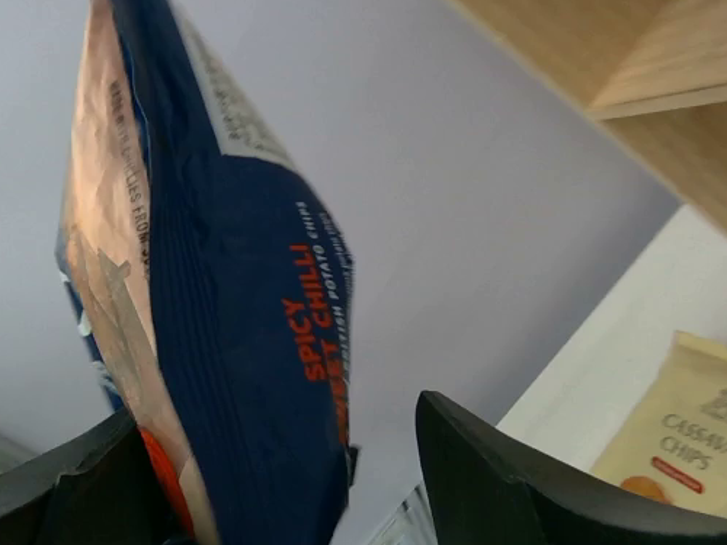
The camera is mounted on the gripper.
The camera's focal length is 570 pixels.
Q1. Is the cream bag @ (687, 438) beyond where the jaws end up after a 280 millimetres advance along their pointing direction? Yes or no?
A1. No.

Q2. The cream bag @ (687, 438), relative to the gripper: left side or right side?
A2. Right.

